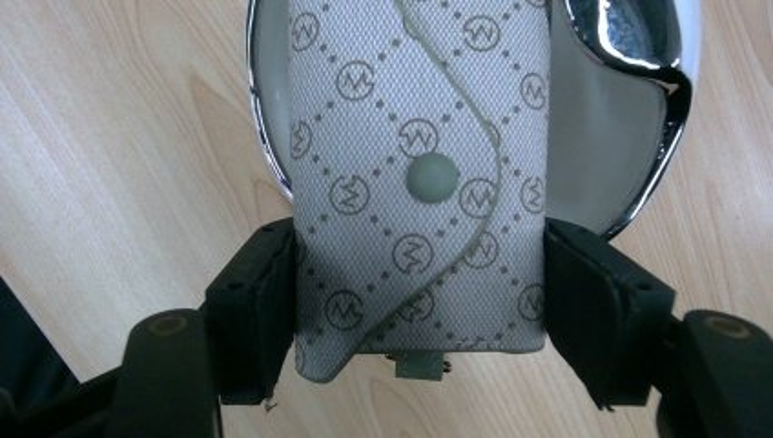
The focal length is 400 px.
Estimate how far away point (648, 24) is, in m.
0.088
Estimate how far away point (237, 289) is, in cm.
6.6
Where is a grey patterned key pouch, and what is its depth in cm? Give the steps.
Pixel: (420, 172)
Opposite edges: (294, 190), (544, 190)
Apparent span = 544 - 294 = 250 px
True span ≈ 5.3 cm
Distance = focal length × true span / apparent span = 400 × 5.3 / 250 = 8.5 cm
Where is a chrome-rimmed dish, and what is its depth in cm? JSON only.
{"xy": [659, 101], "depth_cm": 10.0}
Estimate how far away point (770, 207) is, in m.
0.236
